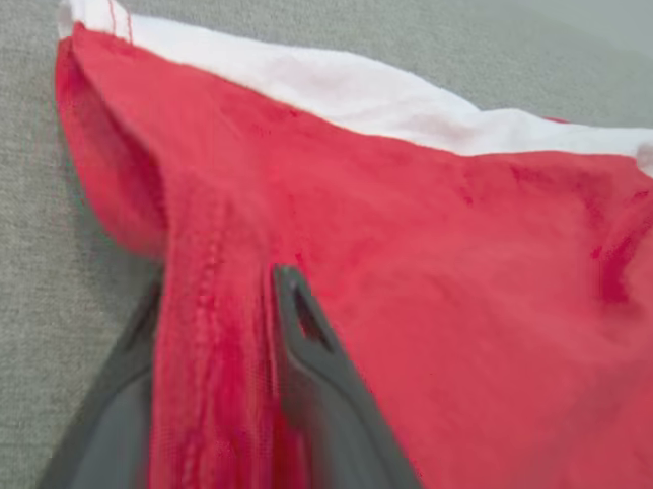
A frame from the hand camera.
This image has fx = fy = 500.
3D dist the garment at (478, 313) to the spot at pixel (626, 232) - 10.2 cm
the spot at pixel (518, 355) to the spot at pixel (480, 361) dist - 1.1 cm
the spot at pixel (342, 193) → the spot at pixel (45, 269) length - 8.9 cm
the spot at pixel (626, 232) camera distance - 20.8 cm
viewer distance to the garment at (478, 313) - 13.8 cm
